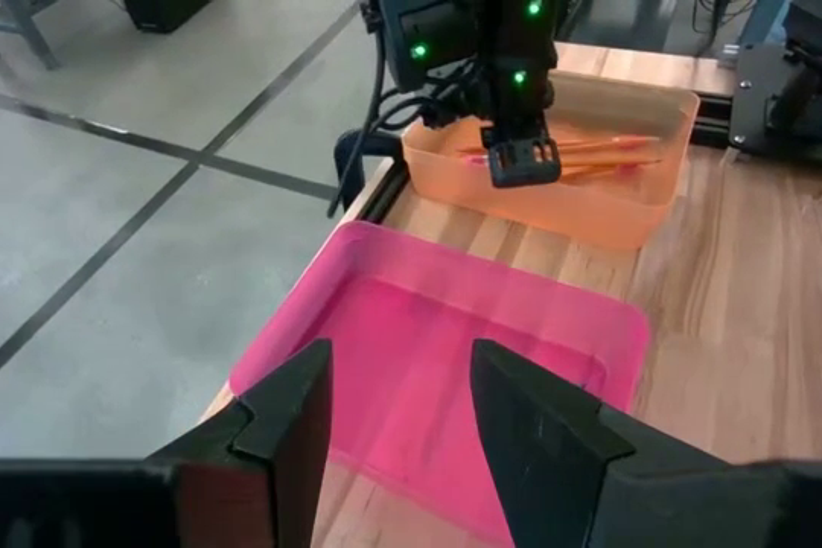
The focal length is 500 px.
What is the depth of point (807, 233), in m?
0.45
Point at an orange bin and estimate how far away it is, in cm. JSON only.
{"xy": [603, 207], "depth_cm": 45.1}
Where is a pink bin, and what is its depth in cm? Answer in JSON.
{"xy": [395, 296], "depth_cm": 46.7}
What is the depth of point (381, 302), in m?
0.46
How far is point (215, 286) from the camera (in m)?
1.76
